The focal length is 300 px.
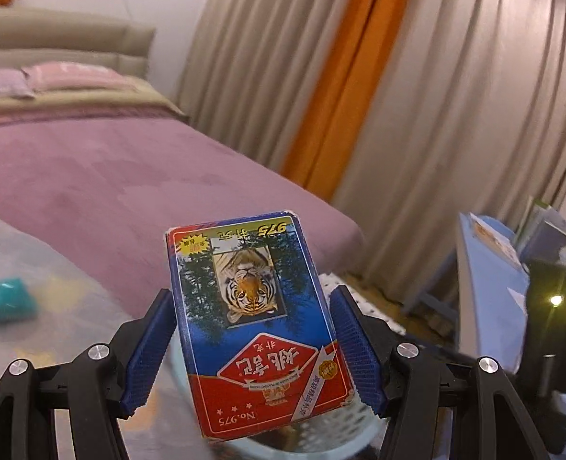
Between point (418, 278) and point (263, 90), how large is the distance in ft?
5.259

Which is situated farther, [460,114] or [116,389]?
[460,114]

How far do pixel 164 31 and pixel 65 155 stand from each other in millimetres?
1828

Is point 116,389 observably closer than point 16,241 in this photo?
Yes

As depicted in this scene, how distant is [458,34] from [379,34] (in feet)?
1.651

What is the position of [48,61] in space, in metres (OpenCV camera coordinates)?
(-1.429, -1.049, 1.166)

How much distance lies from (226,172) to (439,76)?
4.291 feet

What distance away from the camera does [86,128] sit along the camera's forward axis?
1.089 meters

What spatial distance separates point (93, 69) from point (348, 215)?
1804 mm

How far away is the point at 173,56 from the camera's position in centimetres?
215.8

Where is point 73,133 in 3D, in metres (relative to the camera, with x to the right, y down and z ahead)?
(-0.895, -0.414, 0.995)

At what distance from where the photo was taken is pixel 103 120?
126.2cm

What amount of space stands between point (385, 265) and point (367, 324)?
180.1 centimetres

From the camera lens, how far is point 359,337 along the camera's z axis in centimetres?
8.7

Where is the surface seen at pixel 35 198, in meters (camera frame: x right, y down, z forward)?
(-0.643, -0.079, 0.569)

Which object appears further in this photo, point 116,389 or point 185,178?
point 185,178

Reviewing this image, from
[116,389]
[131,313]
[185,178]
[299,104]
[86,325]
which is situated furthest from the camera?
[299,104]

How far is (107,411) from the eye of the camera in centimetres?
5.0

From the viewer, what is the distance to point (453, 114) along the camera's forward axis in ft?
4.433

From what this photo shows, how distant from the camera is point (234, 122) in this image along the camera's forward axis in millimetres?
2105

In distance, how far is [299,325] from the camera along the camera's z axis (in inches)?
4.21

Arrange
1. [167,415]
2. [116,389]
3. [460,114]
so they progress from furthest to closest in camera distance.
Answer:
[460,114]
[167,415]
[116,389]

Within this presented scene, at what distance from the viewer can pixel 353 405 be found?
0.342 metres
